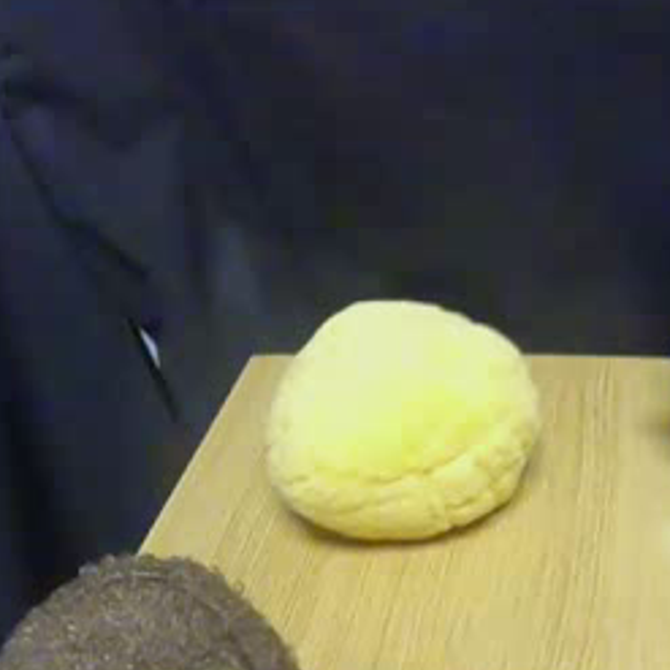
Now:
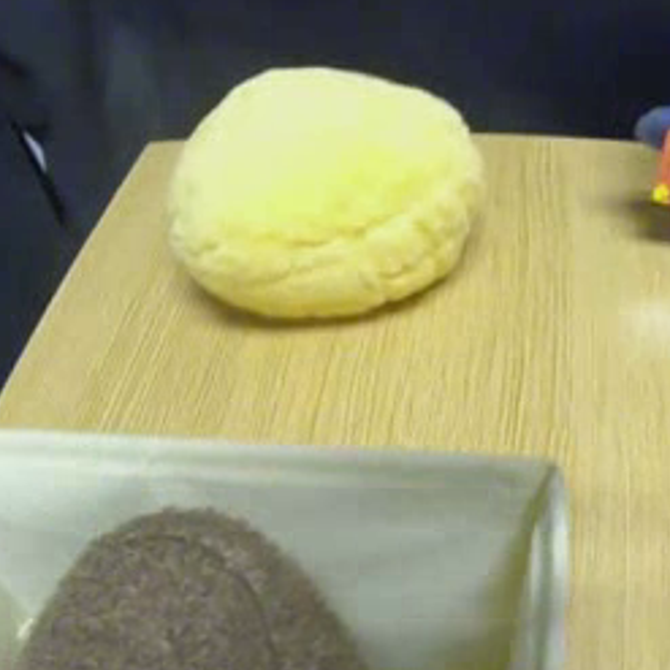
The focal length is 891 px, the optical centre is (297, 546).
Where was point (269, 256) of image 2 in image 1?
[350, 490]
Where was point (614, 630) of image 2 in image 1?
out of view
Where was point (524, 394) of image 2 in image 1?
[567, 611]
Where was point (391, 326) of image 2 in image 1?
[456, 548]
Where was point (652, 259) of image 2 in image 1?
out of view
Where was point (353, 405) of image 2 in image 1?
[420, 613]
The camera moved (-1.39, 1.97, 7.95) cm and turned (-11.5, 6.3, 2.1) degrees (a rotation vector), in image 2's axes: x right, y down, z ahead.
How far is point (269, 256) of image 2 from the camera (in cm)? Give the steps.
Match in image 1: (350, 490)
Lens distortion: too large to triangulate
Estimated depth ≈ 40.8 cm
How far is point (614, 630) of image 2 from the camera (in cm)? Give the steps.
Match in image 1: out of view, so can't triangulate
Estimated depth ≈ 35.2 cm
